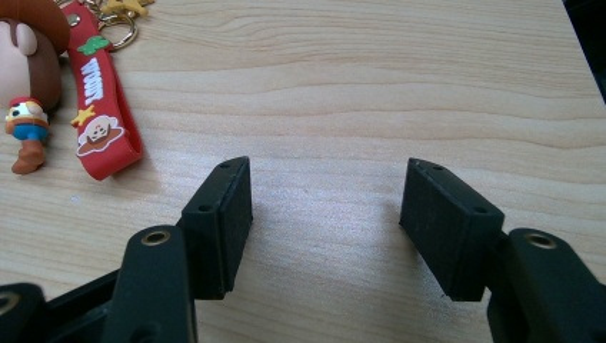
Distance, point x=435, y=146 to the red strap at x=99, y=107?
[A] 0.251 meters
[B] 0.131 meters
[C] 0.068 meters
B
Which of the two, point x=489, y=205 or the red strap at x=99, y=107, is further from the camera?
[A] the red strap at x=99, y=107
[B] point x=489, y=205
A
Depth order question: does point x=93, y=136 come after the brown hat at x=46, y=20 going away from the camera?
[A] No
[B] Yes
A
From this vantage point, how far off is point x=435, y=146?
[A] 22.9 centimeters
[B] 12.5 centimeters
B
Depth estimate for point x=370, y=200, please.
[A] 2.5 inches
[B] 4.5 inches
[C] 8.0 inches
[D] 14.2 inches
B
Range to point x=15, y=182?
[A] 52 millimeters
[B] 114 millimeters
B
